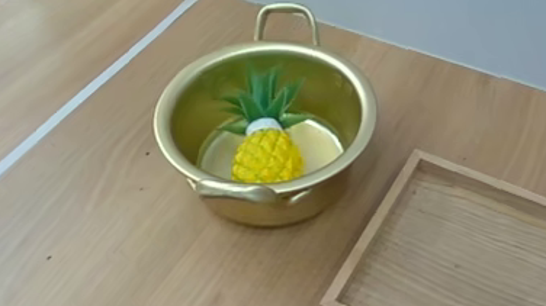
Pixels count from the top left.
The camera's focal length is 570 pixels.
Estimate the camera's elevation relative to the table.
36.1 cm
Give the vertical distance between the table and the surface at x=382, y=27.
1.5 cm
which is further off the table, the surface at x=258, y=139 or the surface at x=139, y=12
The surface at x=258, y=139
